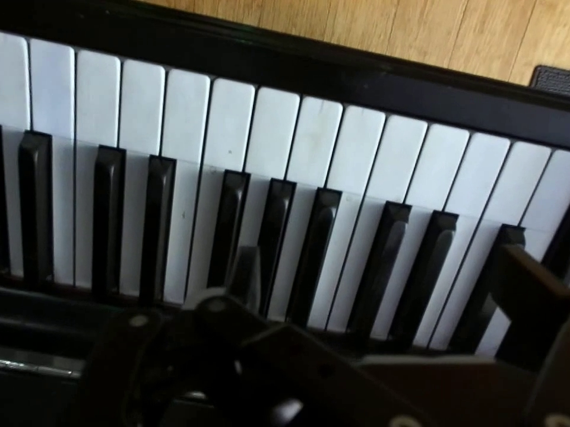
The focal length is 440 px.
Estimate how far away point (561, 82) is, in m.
0.903
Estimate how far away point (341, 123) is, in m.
0.235
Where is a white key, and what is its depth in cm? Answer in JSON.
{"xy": [398, 146], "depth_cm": 23.9}
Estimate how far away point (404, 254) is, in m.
0.263
